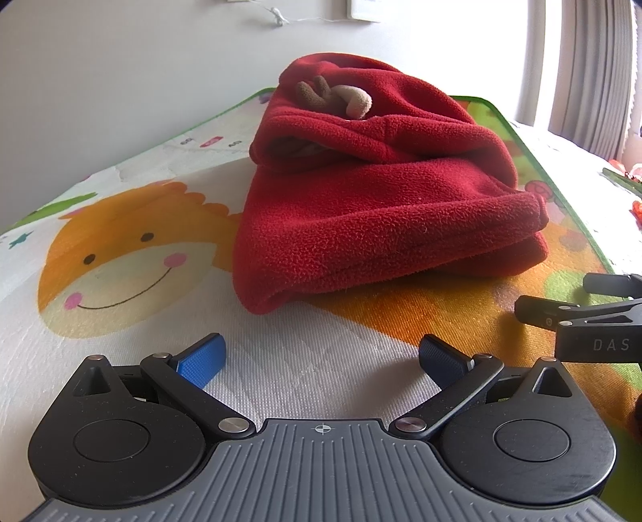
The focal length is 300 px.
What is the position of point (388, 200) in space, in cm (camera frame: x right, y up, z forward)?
(3.3, 3.2, 14.5)

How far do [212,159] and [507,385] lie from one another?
19.42 inches

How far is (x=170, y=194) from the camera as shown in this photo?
0.881 ft

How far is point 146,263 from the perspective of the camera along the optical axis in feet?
0.626

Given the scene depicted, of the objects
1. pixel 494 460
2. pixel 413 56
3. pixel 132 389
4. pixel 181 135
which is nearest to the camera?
pixel 494 460

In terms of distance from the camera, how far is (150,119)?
27.00 inches

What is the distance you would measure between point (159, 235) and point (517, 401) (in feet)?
0.816

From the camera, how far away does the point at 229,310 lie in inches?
6.13

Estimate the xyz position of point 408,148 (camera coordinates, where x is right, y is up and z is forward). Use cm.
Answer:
(5.3, 7.0, 16.7)

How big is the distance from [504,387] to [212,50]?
0.941m

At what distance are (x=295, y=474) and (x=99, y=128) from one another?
96.0 cm

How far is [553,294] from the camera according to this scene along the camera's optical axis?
177 millimetres

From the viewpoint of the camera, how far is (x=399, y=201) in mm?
145

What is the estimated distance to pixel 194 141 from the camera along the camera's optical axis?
61.3 cm

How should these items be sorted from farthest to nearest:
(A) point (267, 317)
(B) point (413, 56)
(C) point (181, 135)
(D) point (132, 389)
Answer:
1. (B) point (413, 56)
2. (C) point (181, 135)
3. (A) point (267, 317)
4. (D) point (132, 389)

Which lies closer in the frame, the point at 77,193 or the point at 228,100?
the point at 77,193

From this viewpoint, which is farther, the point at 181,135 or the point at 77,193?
the point at 181,135

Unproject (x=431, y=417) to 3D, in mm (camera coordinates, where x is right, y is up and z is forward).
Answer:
(27, -38, 62)

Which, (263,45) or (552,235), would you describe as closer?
(552,235)

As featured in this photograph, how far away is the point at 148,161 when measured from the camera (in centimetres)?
56.2

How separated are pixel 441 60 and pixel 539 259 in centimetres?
116.6

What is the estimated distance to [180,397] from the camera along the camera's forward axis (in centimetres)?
6.9

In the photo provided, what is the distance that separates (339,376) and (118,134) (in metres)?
0.908
